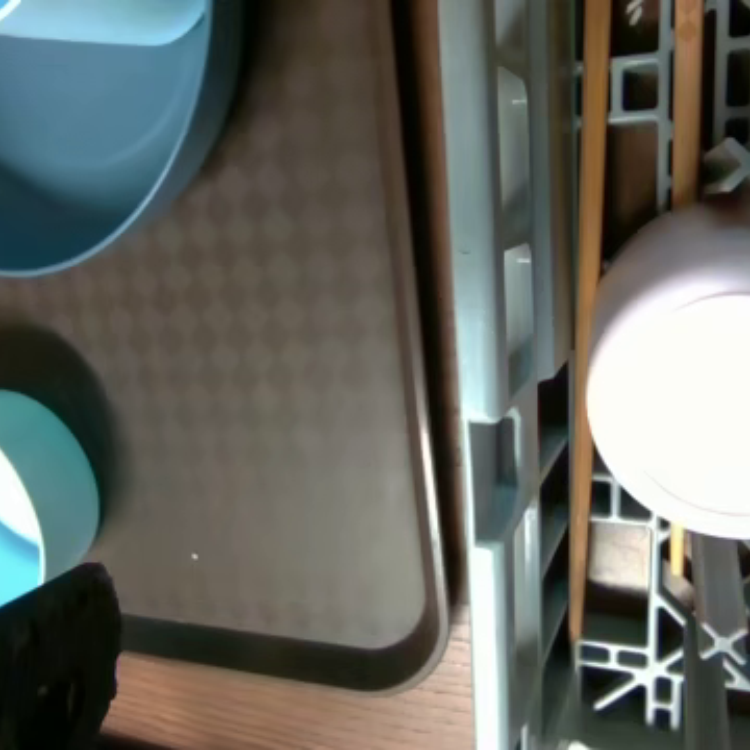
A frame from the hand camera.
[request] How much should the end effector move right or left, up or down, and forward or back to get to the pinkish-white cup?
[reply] Right by 5.8 cm; up by 1.7 cm; forward by 4.0 cm.
